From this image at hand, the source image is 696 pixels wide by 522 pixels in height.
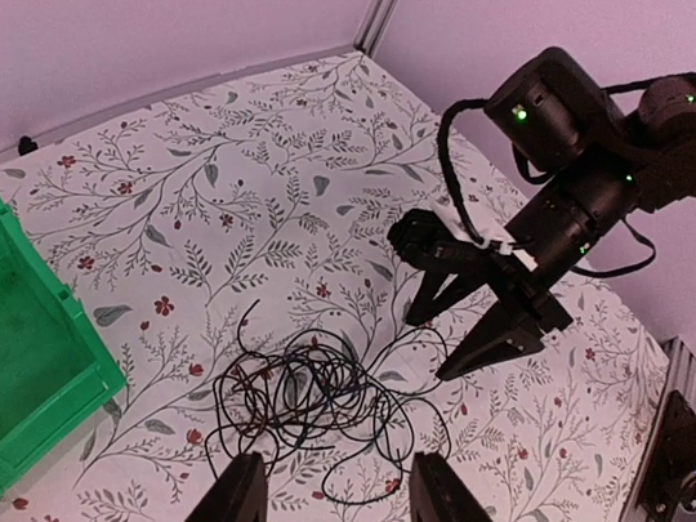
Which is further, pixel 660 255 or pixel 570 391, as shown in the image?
pixel 660 255

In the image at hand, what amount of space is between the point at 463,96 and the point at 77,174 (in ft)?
1.86

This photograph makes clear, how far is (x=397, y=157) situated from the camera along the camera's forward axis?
54.4cm

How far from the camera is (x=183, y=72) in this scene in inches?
19.70

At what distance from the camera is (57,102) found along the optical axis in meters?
0.39

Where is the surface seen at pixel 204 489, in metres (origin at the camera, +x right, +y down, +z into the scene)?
(-0.102, 0.164, 0.275)

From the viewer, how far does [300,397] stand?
33.9 cm

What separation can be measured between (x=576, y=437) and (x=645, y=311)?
12.88 inches

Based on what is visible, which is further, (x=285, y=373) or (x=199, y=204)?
(x=199, y=204)

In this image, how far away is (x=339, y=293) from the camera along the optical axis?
406 mm

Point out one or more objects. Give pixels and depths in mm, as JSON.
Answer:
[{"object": "green bin", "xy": [53, 377], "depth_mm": 271}]

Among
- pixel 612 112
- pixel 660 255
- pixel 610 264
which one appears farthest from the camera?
pixel 610 264

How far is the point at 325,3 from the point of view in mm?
577

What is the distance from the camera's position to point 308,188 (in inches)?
18.23

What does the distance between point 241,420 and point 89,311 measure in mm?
151

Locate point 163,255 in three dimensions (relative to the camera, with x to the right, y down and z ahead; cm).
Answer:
(-16.2, -0.4, 36.2)

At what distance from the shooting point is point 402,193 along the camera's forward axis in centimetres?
51.0

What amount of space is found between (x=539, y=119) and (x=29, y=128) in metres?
0.49
